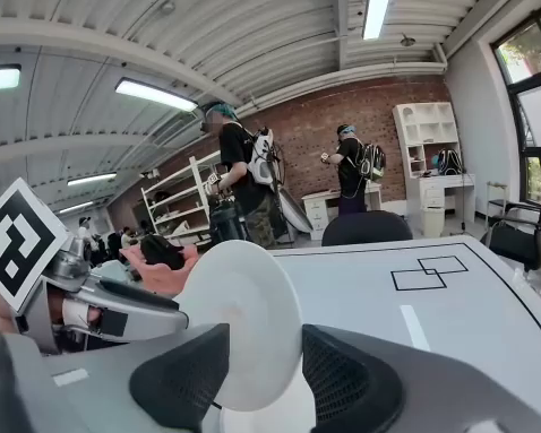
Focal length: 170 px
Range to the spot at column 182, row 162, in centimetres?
389.8
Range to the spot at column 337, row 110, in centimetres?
267.4
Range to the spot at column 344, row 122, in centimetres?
269.0
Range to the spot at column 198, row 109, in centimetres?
283.3
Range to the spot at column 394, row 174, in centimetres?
258.9
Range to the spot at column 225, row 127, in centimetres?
115.8
